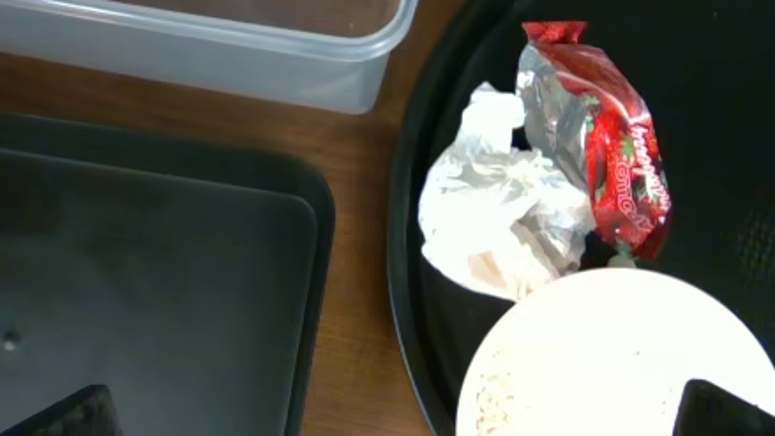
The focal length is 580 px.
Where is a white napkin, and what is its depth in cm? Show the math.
Location: (504, 219)
Endpoints: (436, 161), (583, 243)
Size in the image = √((583 - 436)² + (243 - 161)²) = 168 px
Actual size ≈ 7.0 cm
Depth = focal length · actual size / size in the image = 580 · 7.0 / 168 = 24.2 cm
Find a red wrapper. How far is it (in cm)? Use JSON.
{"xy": [625, 182], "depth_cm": 23.5}
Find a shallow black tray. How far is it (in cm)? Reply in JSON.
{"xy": [772, 0], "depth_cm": 29.6}
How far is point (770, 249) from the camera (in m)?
0.27
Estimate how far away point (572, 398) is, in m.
0.22
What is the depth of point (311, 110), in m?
0.28
